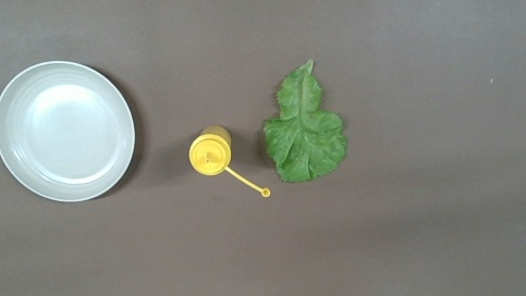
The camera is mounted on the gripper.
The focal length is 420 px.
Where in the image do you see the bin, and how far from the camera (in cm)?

not in frame

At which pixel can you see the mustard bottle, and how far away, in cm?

[210, 151], 46.8 centimeters

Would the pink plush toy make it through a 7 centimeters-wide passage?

pink plush toy not found

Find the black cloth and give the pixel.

not found

